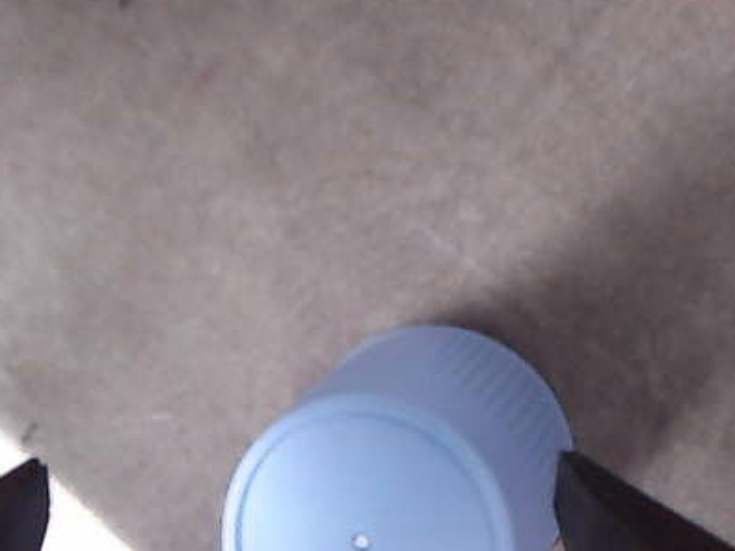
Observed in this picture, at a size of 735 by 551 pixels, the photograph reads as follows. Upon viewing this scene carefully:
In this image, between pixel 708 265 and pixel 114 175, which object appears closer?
pixel 708 265

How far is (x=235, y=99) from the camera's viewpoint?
0.284 metres

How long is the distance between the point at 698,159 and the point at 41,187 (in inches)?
8.60

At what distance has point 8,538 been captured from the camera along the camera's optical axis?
10.3 cm

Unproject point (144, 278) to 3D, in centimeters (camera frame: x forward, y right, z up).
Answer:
(28.7, -7.8, -0.1)

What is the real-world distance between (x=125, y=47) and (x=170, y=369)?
116mm

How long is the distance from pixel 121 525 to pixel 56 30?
179mm

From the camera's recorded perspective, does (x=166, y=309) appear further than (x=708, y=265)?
Yes

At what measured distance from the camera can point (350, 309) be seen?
0.271 metres

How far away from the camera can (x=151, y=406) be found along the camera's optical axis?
0.930ft

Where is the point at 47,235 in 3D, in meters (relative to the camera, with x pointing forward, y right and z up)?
(0.296, -0.116, 0.015)

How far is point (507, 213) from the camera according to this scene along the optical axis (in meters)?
0.263

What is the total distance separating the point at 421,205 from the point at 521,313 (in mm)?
46

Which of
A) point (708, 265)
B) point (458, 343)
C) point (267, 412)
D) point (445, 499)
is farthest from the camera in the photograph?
point (267, 412)

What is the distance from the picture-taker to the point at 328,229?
27.4 centimetres

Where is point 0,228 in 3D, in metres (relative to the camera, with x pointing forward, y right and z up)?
(0.300, -0.135, 0.018)

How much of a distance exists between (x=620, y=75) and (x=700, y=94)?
0.023 meters

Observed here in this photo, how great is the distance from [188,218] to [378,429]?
0.495 feet

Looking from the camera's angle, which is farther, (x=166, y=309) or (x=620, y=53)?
(x=166, y=309)

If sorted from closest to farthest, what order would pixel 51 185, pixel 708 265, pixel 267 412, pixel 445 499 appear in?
pixel 445 499 < pixel 708 265 < pixel 267 412 < pixel 51 185

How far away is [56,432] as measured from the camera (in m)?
0.290

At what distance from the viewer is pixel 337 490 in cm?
15.7

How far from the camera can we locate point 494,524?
5.98 inches
